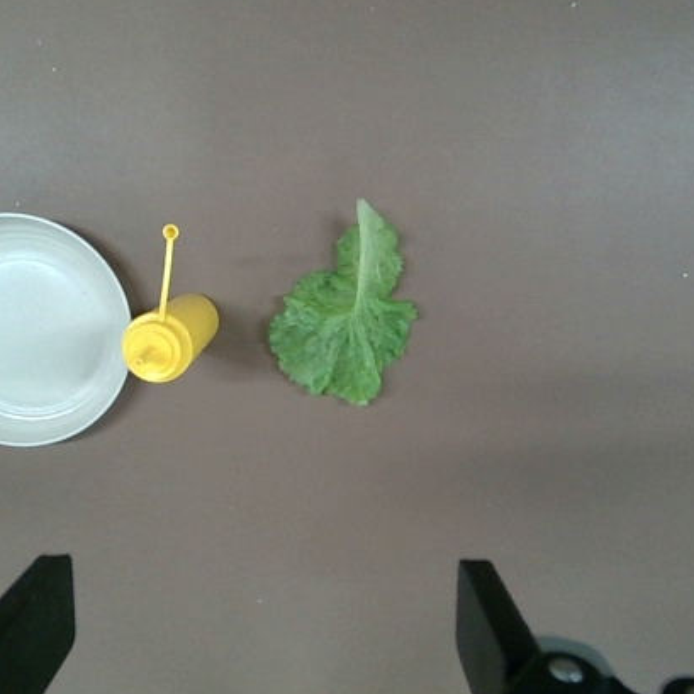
Question: Claim one: the leaf sits left of the yellow squeeze bottle at (x=168, y=336). Claim two: the leaf sits right of the yellow squeeze bottle at (x=168, y=336). Which claim is true, the first claim or the second claim?
Answer: the second claim

Question: Which way, right or left in the image, would the leaf be shoved if the yellow squeeze bottle at (x=168, y=336) were pushed straight into it?
Answer: right

